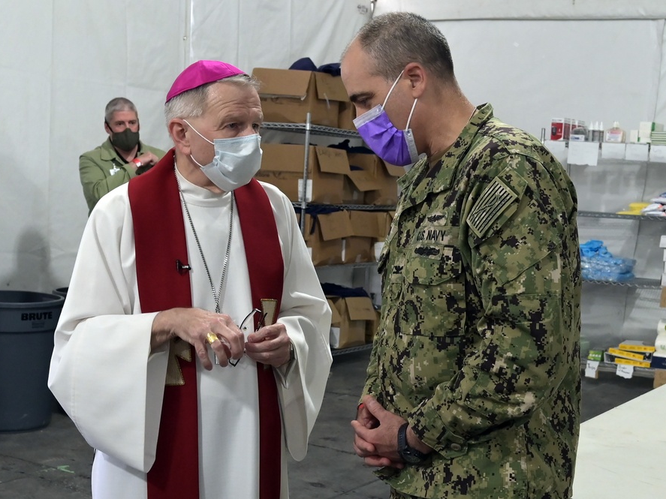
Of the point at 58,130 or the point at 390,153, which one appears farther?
the point at 58,130

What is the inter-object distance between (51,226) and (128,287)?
331 cm

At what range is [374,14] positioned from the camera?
756 cm

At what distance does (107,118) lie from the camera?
15.1 feet

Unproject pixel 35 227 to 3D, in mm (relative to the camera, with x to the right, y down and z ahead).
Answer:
(-1778, -130, 4768)

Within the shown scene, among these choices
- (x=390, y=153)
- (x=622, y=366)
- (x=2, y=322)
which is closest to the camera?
(x=390, y=153)

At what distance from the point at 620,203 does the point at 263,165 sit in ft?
9.66

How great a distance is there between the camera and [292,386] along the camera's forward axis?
1.91m

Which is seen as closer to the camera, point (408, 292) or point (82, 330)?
point (408, 292)

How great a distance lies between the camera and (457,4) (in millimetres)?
7131

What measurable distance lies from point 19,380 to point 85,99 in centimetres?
178

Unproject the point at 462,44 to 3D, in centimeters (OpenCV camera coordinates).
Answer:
(115, -182, 716)

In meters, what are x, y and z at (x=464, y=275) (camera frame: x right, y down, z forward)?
(0.21, 0.04, 1.31)

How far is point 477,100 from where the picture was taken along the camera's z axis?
713 centimetres

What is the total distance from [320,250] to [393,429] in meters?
4.51

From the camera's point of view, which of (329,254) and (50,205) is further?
(329,254)

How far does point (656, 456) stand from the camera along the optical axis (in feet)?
7.05

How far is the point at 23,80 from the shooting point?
181 inches

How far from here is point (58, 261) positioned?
4922 mm

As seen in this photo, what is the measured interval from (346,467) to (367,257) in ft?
9.12

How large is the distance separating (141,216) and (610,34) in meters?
5.73

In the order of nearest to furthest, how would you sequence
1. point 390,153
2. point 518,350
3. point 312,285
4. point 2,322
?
1. point 518,350
2. point 390,153
3. point 312,285
4. point 2,322

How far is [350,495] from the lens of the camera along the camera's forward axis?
3588 millimetres
